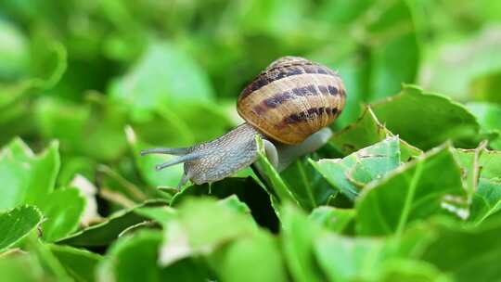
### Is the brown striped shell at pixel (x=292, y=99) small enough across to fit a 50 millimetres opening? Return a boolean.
True

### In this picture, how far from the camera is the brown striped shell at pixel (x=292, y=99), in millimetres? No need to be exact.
Roughly 291 millimetres

